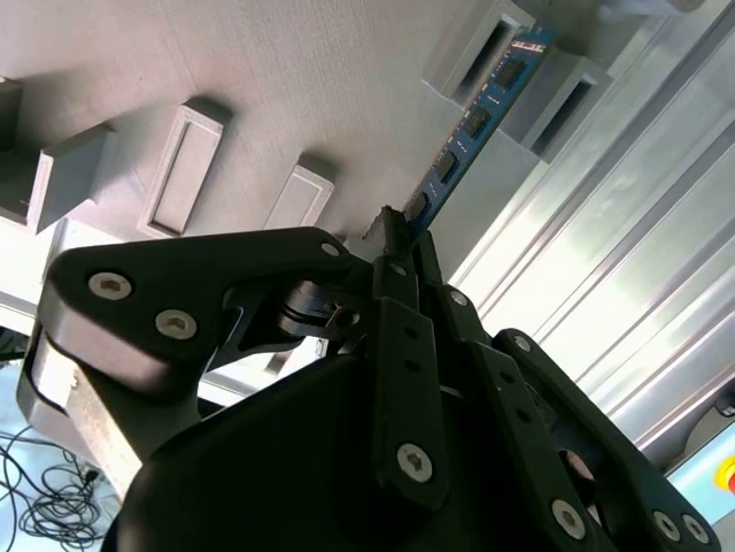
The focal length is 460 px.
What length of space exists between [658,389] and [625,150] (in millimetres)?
157

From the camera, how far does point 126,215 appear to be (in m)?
0.198

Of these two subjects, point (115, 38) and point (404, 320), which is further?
point (115, 38)

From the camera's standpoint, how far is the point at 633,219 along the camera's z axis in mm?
215

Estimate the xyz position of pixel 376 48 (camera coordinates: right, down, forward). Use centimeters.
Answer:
(0.4, -8.3, 16.8)

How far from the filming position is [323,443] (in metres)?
0.071

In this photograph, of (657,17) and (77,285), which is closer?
(77,285)

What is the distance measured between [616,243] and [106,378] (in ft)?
0.735

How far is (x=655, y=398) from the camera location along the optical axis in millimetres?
274

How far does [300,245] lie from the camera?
0.374ft

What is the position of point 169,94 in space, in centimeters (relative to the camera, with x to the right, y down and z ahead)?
(-7.5, -6.8, 17.3)

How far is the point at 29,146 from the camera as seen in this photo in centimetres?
18.2

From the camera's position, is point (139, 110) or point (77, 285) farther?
point (139, 110)

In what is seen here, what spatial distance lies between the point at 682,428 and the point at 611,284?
5.14 inches

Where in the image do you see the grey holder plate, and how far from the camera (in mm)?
[299, 81], 173 mm

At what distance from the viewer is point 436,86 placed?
0.169 meters

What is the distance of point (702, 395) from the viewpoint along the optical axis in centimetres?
27.4

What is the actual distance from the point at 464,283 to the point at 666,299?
0.111m
